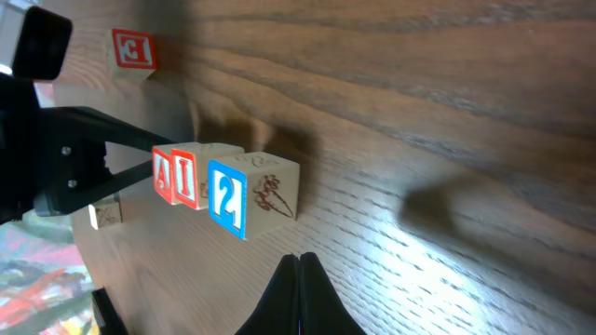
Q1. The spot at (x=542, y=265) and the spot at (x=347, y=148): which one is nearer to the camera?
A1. spot at (x=542, y=265)

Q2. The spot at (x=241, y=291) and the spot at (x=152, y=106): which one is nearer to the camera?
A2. spot at (x=241, y=291)

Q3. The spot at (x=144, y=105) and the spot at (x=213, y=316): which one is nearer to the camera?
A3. spot at (x=213, y=316)

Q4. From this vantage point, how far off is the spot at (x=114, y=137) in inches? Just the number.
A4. 7.6

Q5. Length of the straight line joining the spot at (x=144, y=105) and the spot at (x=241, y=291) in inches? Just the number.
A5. 7.4

